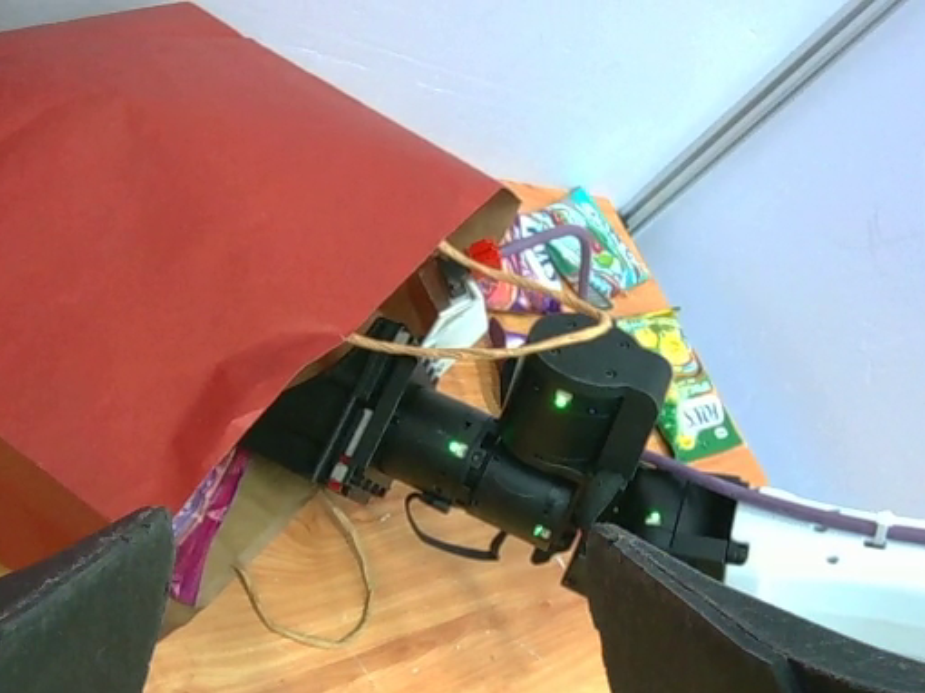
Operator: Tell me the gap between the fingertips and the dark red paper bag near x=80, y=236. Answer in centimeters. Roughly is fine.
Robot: 19 cm.
